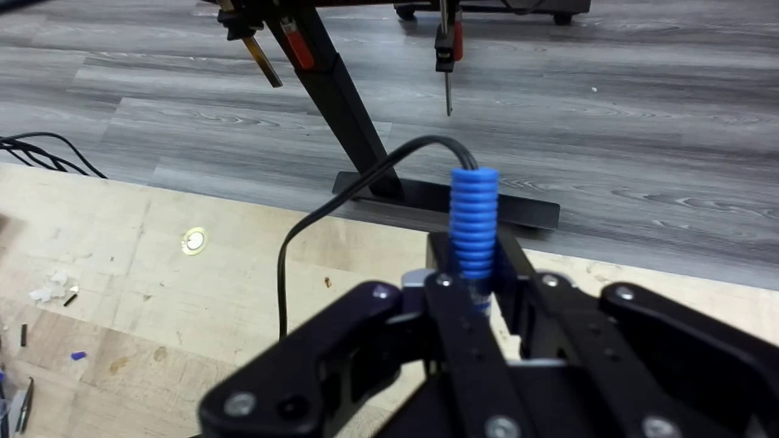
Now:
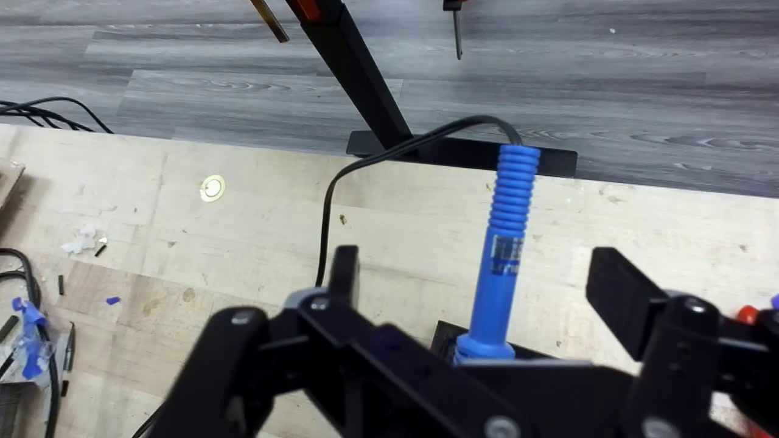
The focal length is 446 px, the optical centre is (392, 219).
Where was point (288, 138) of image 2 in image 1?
[274, 174]
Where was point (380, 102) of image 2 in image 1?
[369, 147]
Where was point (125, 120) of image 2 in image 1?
[109, 147]
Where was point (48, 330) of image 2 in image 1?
[5, 385]
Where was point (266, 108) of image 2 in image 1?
[254, 143]
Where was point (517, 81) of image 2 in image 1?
[502, 131]
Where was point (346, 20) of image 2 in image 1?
[340, 69]
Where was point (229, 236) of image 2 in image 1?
[208, 293]
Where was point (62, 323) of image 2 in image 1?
[20, 378]
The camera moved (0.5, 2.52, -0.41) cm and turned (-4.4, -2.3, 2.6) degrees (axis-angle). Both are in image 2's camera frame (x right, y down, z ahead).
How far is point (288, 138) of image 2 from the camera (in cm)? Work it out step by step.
Same point in image 1: (274, 174)
Lens distortion: small
Corrected for the turn = (274, 174) rotated by (4.4, 2.3, -2.6) degrees = (289, 145)
Parallax in y = 145 − 138 = 7 px, too small to triangulate
Depth ≈ 155.9 cm
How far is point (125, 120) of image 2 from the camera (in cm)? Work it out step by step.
Same point in image 1: (109, 147)
Lens distortion: small
Corrected for the turn = (109, 147) rotated by (4.4, 2.3, -2.6) degrees = (126, 126)
Parallax in y = 126 − 120 = 6 px, too small to triangulate
Depth ≈ 180.7 cm
